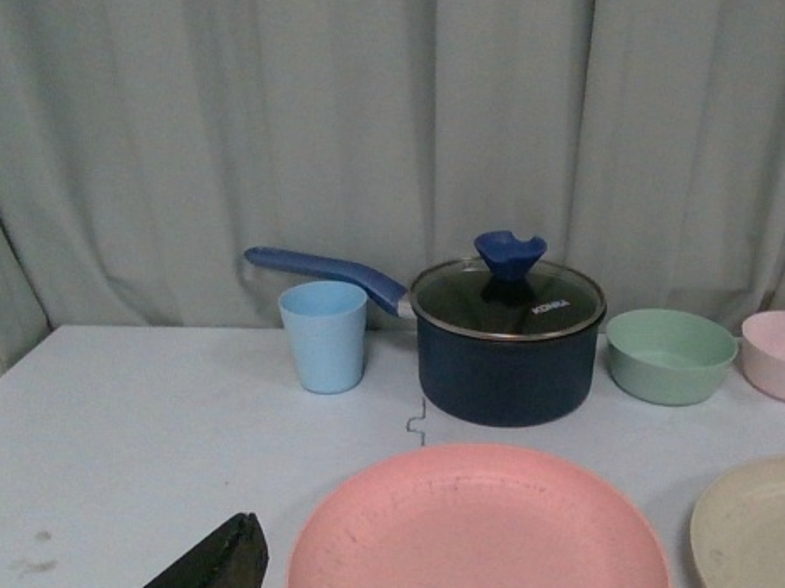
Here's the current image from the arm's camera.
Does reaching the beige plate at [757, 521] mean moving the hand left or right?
Right.
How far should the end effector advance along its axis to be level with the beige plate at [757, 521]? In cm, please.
27.6 centimeters.
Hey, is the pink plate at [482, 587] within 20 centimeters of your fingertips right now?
No.
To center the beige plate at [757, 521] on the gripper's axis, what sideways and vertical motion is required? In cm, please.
19.4 centimeters right; 24.9 centimeters down.
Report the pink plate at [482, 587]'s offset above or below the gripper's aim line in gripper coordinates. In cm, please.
25.5 centimeters down.
